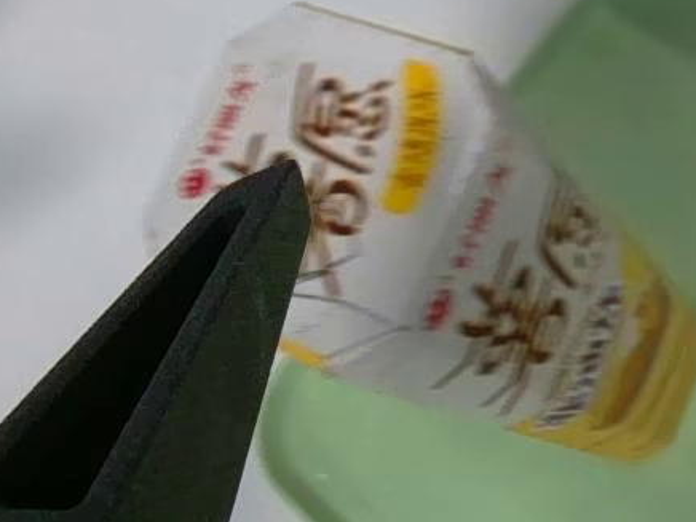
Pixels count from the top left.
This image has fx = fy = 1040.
Who's closer to the camera, the snack box at x=442, y=280 or point x=663, y=42?
1. the snack box at x=442, y=280
2. point x=663, y=42

1

Find the depth of point x=13, y=462.
1. 4.6 centimetres
2. 8.6 centimetres
3. 1.3 centimetres
4. 2.4 centimetres

2

Compute the depth of point x=425, y=503 in camera coordinates.
1. 19.5 centimetres
2. 39.0 centimetres
3. 9.8 centimetres

2

Tell me the distance between the camera and point x=490, y=47.
1. 92.1 centimetres
2. 42.6 centimetres

2

